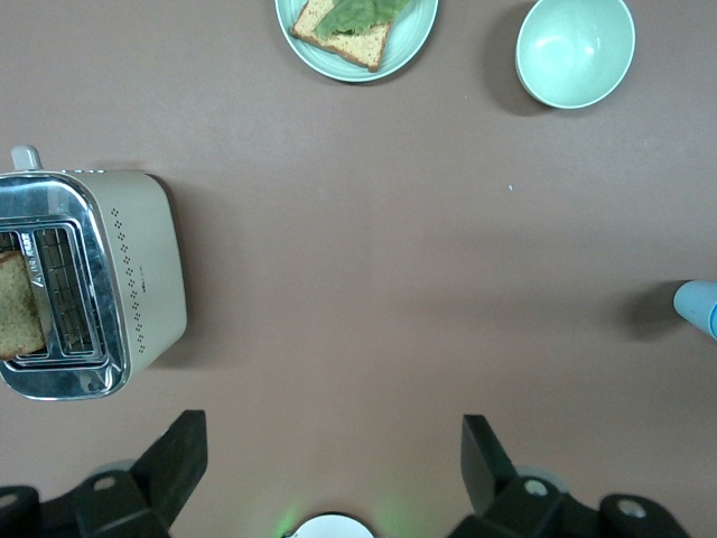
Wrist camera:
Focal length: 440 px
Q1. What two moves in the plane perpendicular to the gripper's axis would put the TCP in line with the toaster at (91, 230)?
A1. 26.7 centimeters to the left / 8.2 centimeters up

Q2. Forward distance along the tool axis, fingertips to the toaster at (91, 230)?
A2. Around 28.4 centimeters

